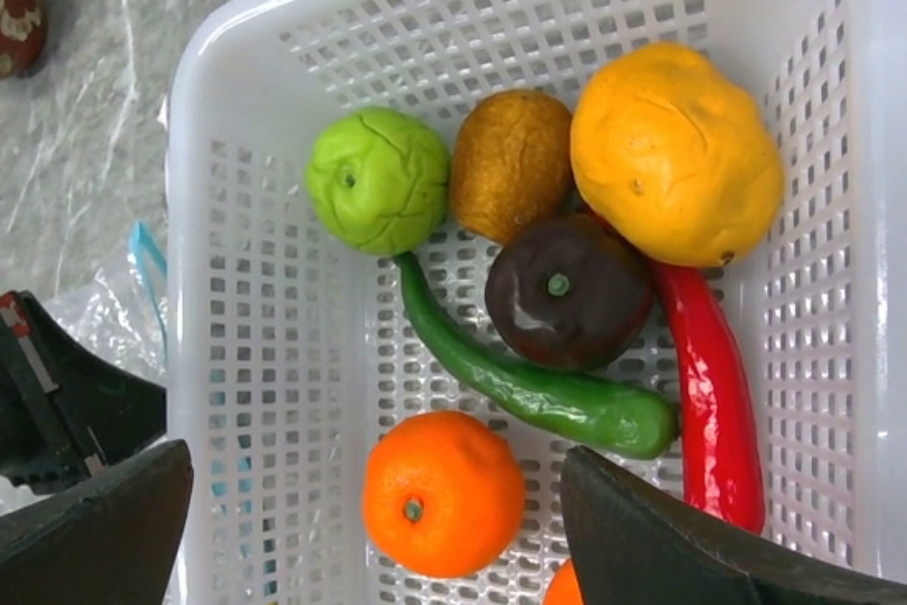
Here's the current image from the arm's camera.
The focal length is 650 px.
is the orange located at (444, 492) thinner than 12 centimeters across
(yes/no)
yes
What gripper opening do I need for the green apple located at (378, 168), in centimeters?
About 6.4 centimeters across.
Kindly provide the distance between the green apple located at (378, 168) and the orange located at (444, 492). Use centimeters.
Roughly 14.0 centimeters in a straight line.
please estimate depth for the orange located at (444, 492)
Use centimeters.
It's roughly 27.0 centimeters from the lens.
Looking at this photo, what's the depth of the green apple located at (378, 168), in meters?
Estimated at 0.277 meters.
